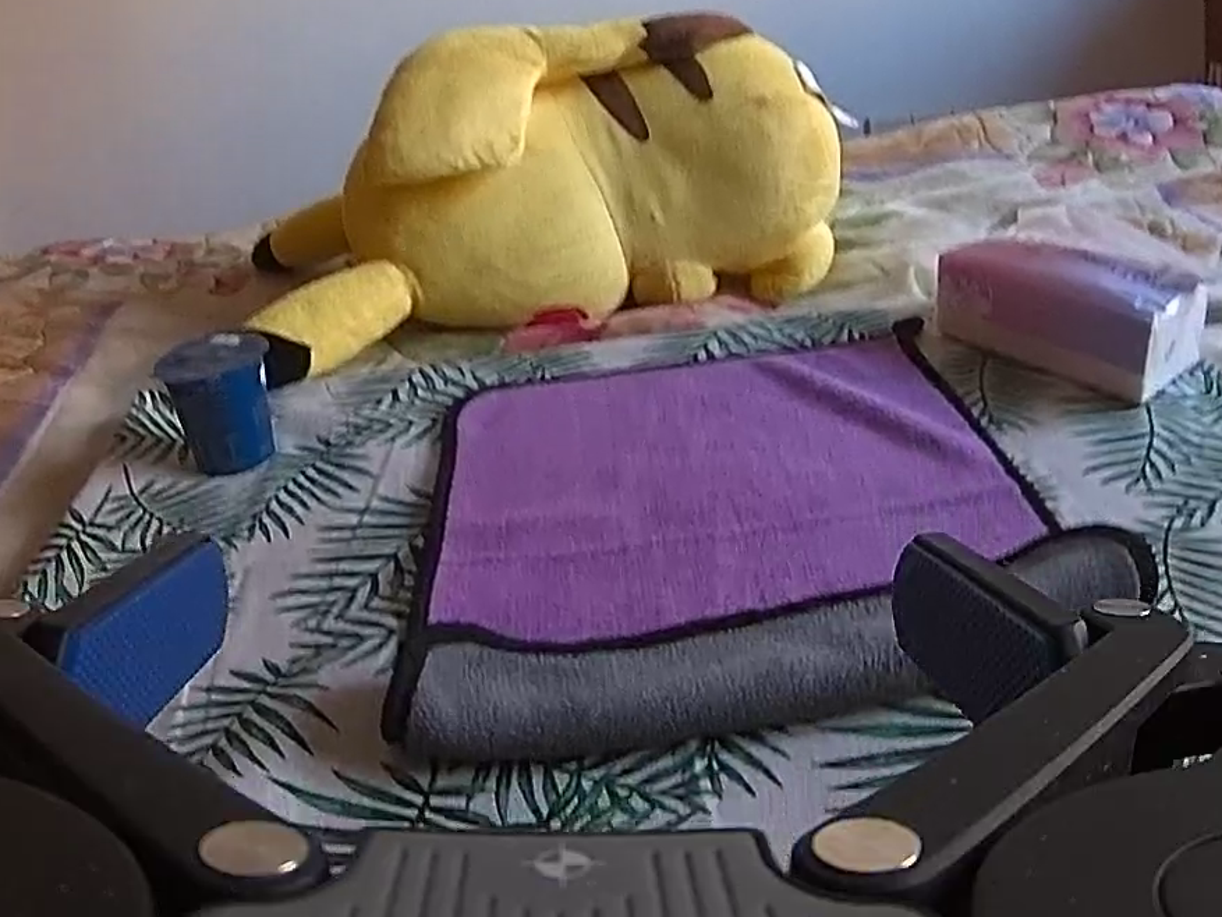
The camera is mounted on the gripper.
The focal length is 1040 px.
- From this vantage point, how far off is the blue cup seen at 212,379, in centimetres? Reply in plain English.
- The blue cup seen at 212,379 lies at roughly 55.2 centimetres from the camera.
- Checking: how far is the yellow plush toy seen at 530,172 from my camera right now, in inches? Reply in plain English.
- The range from the camera to the yellow plush toy seen at 530,172 is 29.5 inches.
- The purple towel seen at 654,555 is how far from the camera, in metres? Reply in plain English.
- The depth of the purple towel seen at 654,555 is 0.456 metres.
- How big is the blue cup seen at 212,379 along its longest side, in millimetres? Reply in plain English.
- Physically, the blue cup seen at 212,379 is about 82 millimetres in length.
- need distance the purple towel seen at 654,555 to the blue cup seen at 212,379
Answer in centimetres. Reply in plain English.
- The purple towel seen at 654,555 and the blue cup seen at 212,379 are 26.4 centimetres apart.
